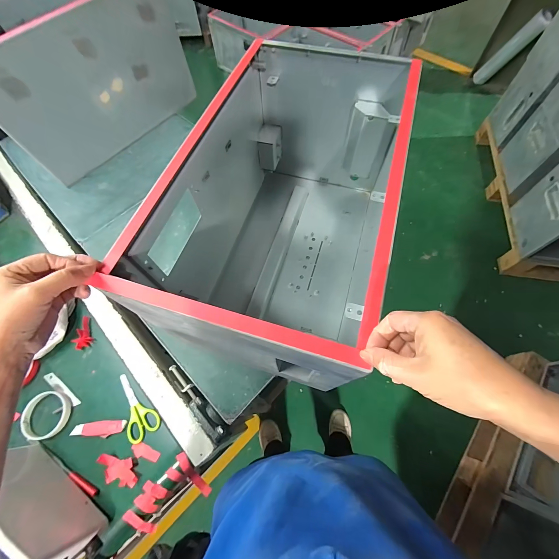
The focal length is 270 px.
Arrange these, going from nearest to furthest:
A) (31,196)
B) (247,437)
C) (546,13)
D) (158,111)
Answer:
(31,196) < (158,111) < (247,437) < (546,13)

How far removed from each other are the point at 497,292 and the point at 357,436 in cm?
103.7

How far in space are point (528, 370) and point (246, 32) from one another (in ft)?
8.359

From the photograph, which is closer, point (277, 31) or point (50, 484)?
point (50, 484)

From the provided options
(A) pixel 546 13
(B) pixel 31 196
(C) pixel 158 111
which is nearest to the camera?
(B) pixel 31 196

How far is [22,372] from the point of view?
0.239m

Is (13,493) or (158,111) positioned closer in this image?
(13,493)

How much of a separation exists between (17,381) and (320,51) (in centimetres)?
65.0

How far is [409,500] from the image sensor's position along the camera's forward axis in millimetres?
355

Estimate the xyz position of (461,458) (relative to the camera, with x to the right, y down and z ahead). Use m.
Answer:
(0.721, 0.709, 1.050)

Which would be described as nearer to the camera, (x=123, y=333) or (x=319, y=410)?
(x=123, y=333)

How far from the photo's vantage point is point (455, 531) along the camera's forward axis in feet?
2.863

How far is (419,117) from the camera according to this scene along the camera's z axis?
1.839 meters

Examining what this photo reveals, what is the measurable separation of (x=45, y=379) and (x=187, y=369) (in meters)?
0.291

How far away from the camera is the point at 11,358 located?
0.226 metres

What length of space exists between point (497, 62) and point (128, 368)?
282.9cm

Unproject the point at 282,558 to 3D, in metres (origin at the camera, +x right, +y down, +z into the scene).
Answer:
(0.002, 0.211, 0.200)

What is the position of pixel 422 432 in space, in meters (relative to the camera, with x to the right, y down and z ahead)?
(0.611, 0.654, 1.133)

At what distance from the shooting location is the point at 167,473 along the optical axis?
47.6cm

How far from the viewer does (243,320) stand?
0.848 ft

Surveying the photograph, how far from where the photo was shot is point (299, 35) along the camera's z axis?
178.1 cm

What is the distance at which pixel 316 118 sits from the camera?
61.5 cm

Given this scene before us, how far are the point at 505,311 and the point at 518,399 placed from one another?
1573 mm
